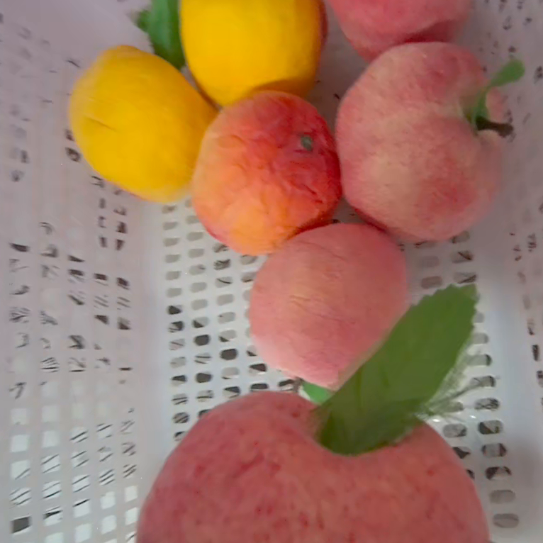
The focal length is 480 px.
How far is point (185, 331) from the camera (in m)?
0.27
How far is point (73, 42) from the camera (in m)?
0.26
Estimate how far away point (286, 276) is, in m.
0.19
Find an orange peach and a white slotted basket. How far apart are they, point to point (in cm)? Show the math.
Orange peach: at (328, 295), depth ~ 18.1 cm
White slotted basket: at (87, 336), depth ~ 23.9 cm
Gap across the image ~ 11.9 cm
Depth gap = 23.9 - 18.1 = 5.8 cm
Distance = sqrt(gap across the image**2 + depth gap**2) = sqrt(11.9**2 + 5.8**2) = 13.2 cm
